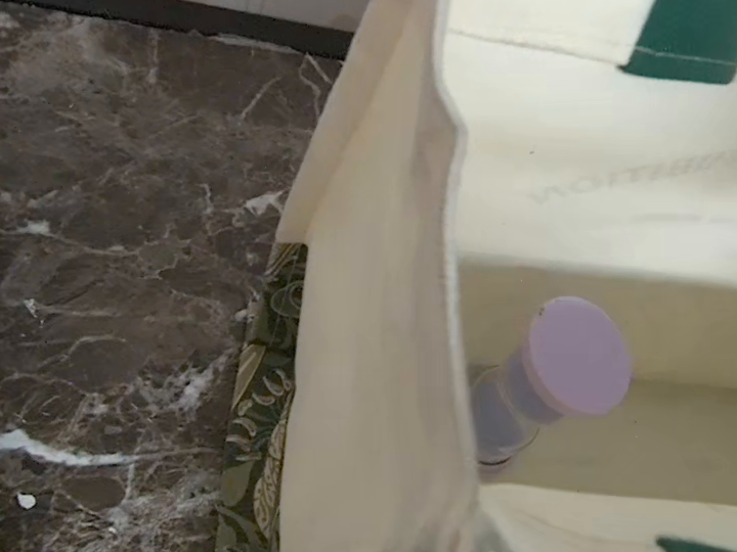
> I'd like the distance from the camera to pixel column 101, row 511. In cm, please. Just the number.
29.0
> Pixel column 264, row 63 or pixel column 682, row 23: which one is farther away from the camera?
pixel column 264, row 63
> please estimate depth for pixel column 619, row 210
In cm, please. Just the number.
25.1
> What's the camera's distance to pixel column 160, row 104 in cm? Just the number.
36.0
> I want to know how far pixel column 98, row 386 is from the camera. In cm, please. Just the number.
30.5
